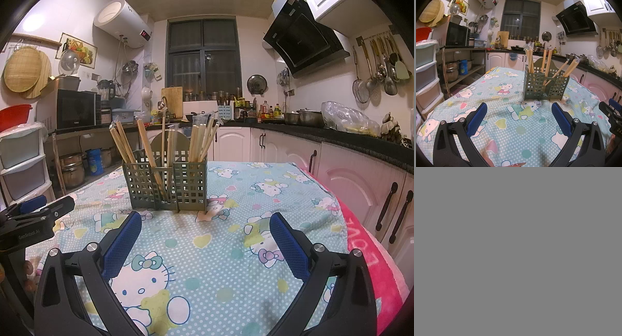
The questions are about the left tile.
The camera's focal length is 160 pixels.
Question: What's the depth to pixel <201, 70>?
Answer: 2.101 metres.

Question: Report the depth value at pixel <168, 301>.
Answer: Looks like 0.129 metres.

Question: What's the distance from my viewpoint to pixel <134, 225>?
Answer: That's 0.097 metres.

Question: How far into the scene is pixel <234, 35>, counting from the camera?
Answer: Estimated at 1.850 metres.

